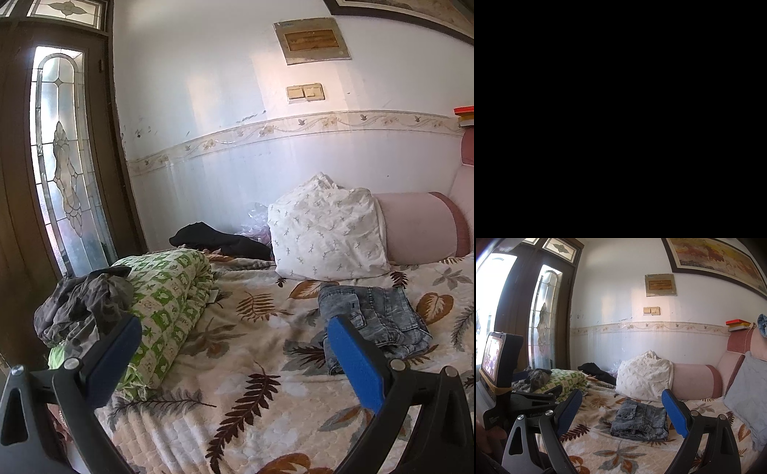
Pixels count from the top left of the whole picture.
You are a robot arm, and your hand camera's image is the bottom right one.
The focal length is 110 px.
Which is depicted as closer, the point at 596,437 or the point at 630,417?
the point at 596,437

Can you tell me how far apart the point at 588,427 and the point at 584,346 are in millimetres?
1142

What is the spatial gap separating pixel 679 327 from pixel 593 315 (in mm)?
1007

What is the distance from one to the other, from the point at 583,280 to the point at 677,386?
1759 mm

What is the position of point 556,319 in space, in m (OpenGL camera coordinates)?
(-0.801, 0.490, -1.151)

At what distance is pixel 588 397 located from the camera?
0.686 meters

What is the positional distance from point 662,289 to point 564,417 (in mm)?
1244

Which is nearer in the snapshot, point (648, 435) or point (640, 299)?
point (648, 435)

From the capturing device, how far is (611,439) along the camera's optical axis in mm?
340

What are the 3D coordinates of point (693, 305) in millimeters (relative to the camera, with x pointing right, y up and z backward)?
(716, 521, -831)

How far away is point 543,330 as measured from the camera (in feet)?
3.326

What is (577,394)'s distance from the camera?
10.9 cm

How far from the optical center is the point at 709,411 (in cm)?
43.8

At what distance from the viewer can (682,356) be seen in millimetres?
937

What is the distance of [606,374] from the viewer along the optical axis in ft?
2.953

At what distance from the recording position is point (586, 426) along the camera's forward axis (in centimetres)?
40.5

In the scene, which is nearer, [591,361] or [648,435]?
[648,435]
